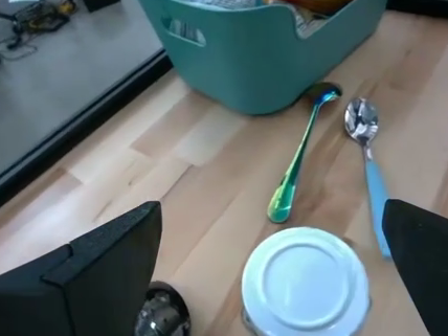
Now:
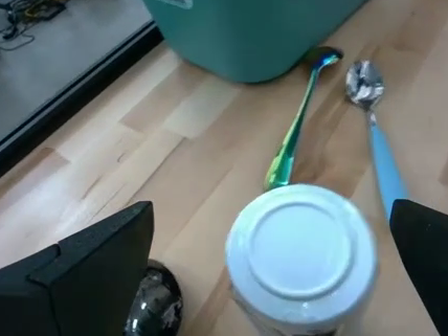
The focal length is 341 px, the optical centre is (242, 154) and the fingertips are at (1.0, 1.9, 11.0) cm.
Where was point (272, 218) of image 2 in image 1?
[281, 256]
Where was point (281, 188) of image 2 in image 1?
[288, 230]
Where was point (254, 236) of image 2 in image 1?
[266, 272]
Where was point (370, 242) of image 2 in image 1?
[364, 280]
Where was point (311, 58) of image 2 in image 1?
[312, 93]
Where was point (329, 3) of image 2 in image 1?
[330, 44]
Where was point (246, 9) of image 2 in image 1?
[255, 51]
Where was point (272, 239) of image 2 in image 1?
[282, 275]
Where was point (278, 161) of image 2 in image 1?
[282, 190]
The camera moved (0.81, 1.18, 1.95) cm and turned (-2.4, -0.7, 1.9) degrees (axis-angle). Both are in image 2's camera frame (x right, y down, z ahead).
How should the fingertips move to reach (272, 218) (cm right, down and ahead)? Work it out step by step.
Same point in image 1: (281, 256)
Lens distortion: small
Without the rotation = (281, 256) rotated by (2.4, 0.7, -1.9) degrees = (288, 239)
Shift in y = 239 - 218 = 21 px
Pixels from centre = 239 - 154 = 85 px
Depth = (focal length * move down - pixels from centre * move ahead) / shift = (341 * 1.18 - 85 * 1.95) / 21 = (402.38 - 165.75) / 21 = 236.63 / 21 = 11.3 cm
Right of the camera = (x - centre x) * depth / focal length = (272 - 242) * 11.3 / 341 = 1.0 cm
Down from the camera = (y - centre y) * depth / focal length = (218 - 154) * 11.3 / 341 = 2.1 cm
Offset = (right, down, depth) - fingertips = (1.0, 2.1, 11.3) - (1.0, 1.9, 11.0) = (0.0, 0.2, 0.3) cm
Would closing now pinch that exact spot? yes
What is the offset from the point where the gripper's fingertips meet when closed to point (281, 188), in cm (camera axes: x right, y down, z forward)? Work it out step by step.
Same point in image 1: (288, 230)
Lens distortion: small
Without the rotation = (288, 230) rotated by (2.4, 0.7, -1.9) degrees = (294, 214)
Shift in y = 214 - 188 = 26 px
Pixels from centre = 214 - 154 = 60 px
Depth = (focal length * move down - pixels from centre * move ahead) / shift = (341 * 1.18 - 60 * 1.95) / 26 = (402.38 - 117) / 26 = 285.38 / 26 = 11.0 cm
Right of the camera = (x - centre x) * depth / focal length = (281 - 242) * 11.0 / 341 = 1.3 cm
Down from the camera = (y - centre y) * depth / focal length = (188 - 154) * 11.0 / 341 = 1.1 cm
Offset = (right, down, depth) - fingertips = (1.3, 1.1, 11.0) - (1.0, 1.9, 11.0) = (0.3, -0.8, 0.0) cm
Would closing now pinch that exact spot? yes
